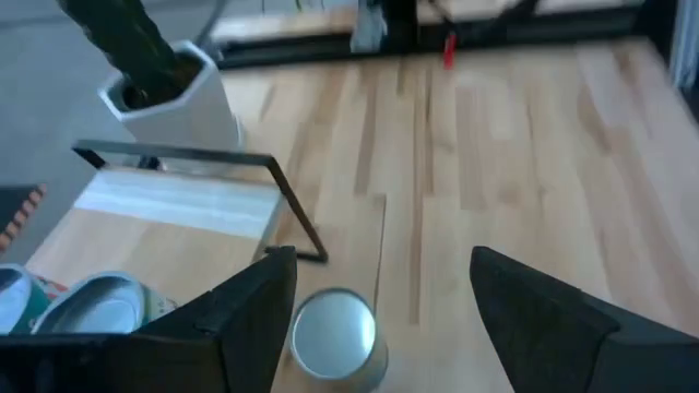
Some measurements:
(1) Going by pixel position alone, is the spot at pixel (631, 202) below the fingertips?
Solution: No.
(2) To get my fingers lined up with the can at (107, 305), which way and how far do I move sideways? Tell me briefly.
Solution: Should be 14.5 centimetres left.
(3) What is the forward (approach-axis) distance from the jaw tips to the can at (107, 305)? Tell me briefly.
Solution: About 6.4 centimetres.
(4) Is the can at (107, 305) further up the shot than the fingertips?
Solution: No.
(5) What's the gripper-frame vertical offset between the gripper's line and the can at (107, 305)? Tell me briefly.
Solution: About 6.5 centimetres down.
